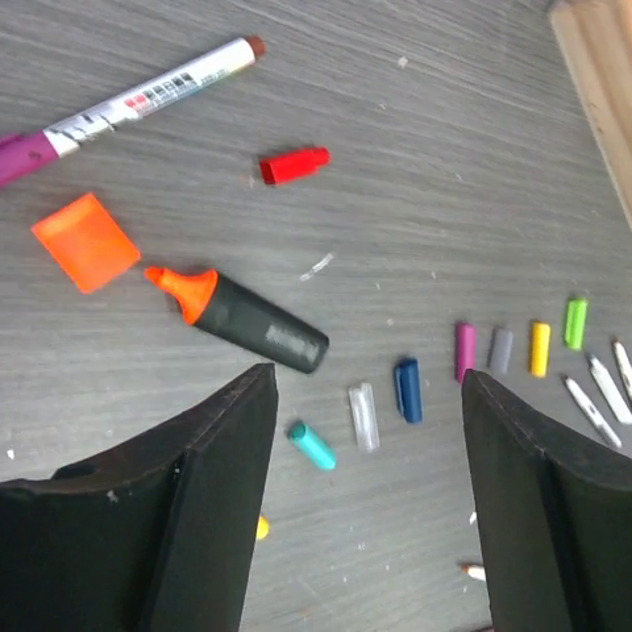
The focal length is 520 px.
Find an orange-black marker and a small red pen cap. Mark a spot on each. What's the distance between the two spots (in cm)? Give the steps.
Orange-black marker: at (219, 306), depth ~ 23.2 cm
Small red pen cap: at (286, 167), depth ~ 24.3 cm
Gap across the image ~ 7.1 cm
Depth gap = 24.3 - 23.2 = 1.1 cm
Total distance = sqrt(gap across the image**2 + depth gap**2) = sqrt(7.1**2 + 1.1**2) = 7.2 cm
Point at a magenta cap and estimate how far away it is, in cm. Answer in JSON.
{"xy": [468, 335], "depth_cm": 34.0}
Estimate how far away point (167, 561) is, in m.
0.071
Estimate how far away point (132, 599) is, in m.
0.066
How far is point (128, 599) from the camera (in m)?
0.065
